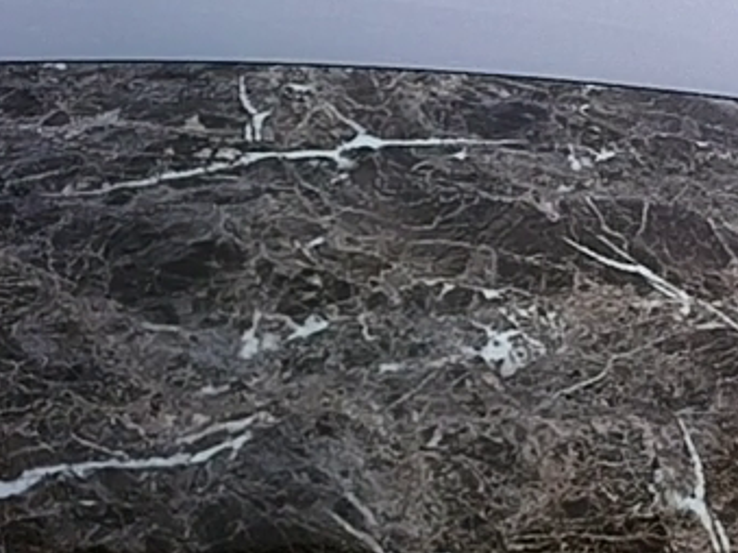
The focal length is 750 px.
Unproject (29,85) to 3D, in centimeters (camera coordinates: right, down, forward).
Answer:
(-22.0, -12.4, 44.1)

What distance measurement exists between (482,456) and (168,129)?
0.864 ft

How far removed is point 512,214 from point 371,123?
109 millimetres

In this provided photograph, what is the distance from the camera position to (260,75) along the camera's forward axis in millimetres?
482

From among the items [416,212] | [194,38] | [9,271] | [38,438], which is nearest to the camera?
[38,438]

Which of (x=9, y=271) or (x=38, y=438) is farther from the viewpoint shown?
(x=9, y=271)

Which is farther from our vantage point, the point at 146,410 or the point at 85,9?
the point at 85,9

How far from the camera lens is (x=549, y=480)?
0.31 meters

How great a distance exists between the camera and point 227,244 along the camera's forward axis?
1.216ft

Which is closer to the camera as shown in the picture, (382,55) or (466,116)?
(466,116)

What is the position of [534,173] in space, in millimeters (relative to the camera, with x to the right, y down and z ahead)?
(102, -62, 450)

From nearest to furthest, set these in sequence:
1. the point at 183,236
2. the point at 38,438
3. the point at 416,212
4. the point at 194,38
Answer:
1. the point at 38,438
2. the point at 183,236
3. the point at 416,212
4. the point at 194,38

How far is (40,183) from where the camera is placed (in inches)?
15.00

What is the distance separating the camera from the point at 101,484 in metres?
0.27

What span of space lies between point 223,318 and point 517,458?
14.6cm

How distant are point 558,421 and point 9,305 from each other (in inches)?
10.17

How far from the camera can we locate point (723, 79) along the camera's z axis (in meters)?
0.59

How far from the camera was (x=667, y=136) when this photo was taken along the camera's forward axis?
0.51 meters

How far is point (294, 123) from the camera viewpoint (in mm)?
451

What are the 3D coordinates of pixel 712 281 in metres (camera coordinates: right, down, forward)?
(0.202, 0.006, 0.408)

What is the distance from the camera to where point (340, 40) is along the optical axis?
51.7cm

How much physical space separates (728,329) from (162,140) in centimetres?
34.0

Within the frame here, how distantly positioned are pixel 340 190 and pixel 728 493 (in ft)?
0.84
